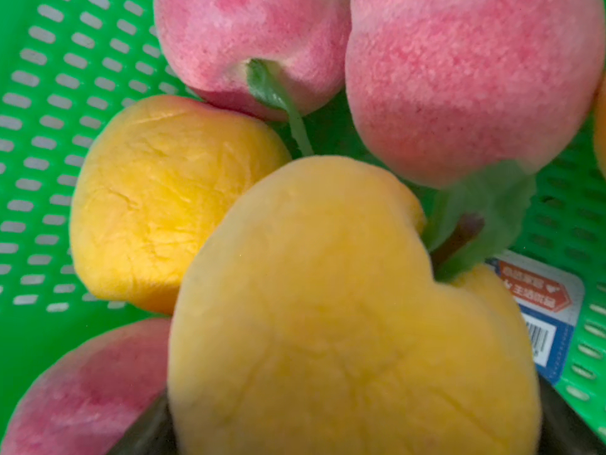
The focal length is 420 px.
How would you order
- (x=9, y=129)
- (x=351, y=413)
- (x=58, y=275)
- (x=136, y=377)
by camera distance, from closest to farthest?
(x=351, y=413) → (x=136, y=377) → (x=9, y=129) → (x=58, y=275)

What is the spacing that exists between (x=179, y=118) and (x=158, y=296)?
0.164 feet

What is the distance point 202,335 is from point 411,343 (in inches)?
1.47

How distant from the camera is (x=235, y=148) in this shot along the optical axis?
0.436ft

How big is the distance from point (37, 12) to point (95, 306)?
10.4 cm

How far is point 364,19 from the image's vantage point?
0.107 meters

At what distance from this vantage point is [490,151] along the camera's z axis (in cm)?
9.9

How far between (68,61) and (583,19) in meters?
0.162

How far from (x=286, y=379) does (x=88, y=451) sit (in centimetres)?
6.2

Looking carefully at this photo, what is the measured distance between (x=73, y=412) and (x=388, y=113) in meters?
0.101

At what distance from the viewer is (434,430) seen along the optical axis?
0.233 ft

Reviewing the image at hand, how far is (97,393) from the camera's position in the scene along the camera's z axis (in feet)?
0.371

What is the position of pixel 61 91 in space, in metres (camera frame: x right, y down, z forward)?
(-0.085, -0.046, 0.156)

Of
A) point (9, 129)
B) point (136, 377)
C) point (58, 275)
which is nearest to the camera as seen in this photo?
point (136, 377)

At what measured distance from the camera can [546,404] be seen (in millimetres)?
82

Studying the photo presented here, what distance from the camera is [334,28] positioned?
5.04 inches

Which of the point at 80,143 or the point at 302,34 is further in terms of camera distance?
the point at 80,143

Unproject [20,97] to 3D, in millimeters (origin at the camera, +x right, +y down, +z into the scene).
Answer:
(-94, -42, 150)

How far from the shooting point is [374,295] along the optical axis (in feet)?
0.243

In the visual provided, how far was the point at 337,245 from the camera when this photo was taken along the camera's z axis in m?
0.077

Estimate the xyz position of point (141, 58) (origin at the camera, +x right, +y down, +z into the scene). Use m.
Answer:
(-0.062, -0.061, 0.165)

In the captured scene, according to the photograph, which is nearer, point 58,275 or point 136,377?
point 136,377
